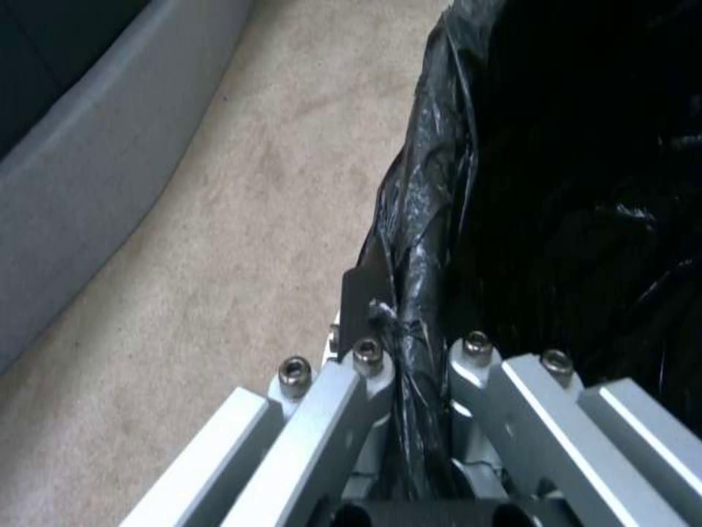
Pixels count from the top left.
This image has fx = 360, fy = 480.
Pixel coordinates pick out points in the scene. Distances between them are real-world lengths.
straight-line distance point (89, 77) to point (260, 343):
384mm
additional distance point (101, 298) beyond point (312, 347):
95mm
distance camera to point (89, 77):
515mm
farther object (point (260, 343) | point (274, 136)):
Point (274, 136)
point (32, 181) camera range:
467mm
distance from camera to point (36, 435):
483mm
